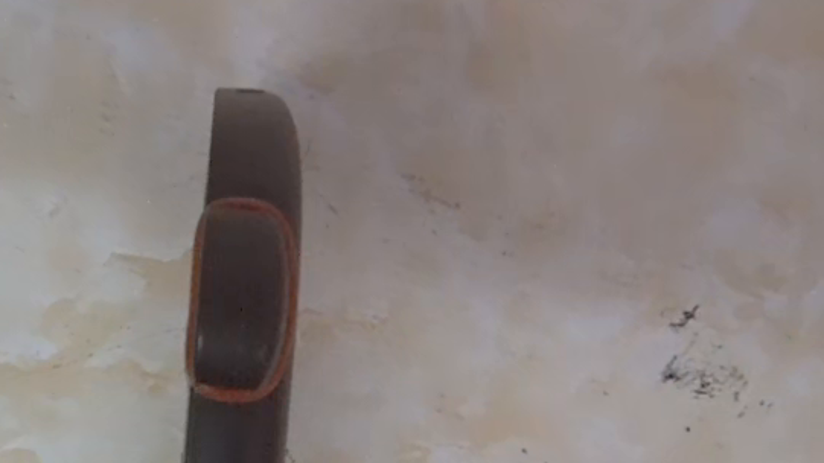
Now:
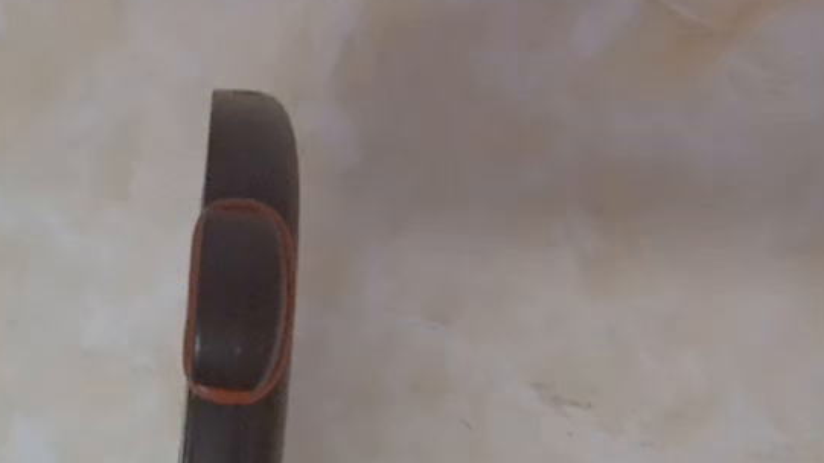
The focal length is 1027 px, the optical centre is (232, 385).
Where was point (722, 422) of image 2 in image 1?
[580, 241]
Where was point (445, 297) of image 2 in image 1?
[325, 63]
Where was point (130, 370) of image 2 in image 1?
out of view
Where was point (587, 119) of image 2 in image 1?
out of view
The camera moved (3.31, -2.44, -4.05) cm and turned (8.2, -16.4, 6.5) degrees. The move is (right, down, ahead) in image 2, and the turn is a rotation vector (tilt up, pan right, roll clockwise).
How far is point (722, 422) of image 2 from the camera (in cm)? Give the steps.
Same point in image 1: (580, 241)
Lens distortion: small, but non-square pixels can throw off triangulation
Depth ≈ 29.6 cm
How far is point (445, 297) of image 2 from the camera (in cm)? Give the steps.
Same point in image 1: (325, 63)
Lens distortion: small, but non-square pixels can throw off triangulation
Depth ≈ 31.4 cm
